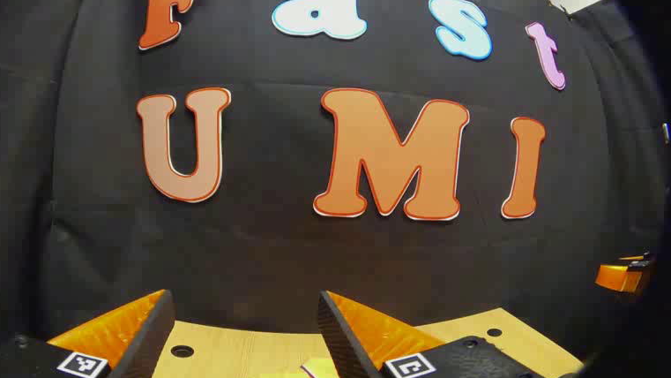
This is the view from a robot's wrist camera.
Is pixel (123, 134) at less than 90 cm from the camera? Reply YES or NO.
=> YES
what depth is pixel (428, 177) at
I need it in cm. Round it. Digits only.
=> 62
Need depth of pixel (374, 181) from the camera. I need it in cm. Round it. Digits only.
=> 63
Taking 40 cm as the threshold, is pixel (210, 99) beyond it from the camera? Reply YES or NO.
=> YES
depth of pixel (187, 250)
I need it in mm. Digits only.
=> 658
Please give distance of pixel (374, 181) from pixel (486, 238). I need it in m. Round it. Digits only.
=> 0.35
